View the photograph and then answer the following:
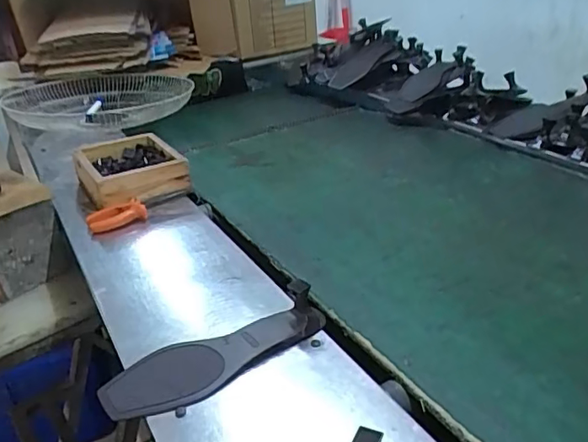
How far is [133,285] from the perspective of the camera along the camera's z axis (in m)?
0.687

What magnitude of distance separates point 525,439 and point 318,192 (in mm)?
546

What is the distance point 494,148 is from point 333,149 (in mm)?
323

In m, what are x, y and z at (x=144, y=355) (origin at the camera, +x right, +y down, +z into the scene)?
(-0.156, 0.140, 0.561)

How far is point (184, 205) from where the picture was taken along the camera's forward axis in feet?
2.906

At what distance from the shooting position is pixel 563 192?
0.870 metres

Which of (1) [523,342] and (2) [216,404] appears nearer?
(2) [216,404]

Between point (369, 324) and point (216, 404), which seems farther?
point (369, 324)

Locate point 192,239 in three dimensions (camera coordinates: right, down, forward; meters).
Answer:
(-0.149, 0.027, 0.789)

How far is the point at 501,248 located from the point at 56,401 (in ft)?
3.273

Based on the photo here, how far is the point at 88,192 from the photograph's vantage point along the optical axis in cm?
91.3

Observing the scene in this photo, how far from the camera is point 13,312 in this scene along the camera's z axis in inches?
34.38

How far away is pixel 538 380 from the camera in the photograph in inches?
20.52

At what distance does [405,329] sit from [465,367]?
81 millimetres

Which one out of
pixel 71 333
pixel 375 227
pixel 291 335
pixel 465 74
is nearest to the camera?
pixel 291 335

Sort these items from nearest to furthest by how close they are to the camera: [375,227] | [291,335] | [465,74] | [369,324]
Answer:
[291,335] → [369,324] → [375,227] → [465,74]

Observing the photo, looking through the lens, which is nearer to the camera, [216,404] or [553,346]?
[216,404]

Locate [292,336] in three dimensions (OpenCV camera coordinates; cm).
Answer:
(-0.1, 11.9, 56.0)

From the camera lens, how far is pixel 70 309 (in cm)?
89.0

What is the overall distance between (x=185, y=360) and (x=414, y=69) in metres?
1.086

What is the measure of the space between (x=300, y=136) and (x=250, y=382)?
822 millimetres

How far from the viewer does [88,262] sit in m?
0.756

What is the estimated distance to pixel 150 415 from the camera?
49.1cm
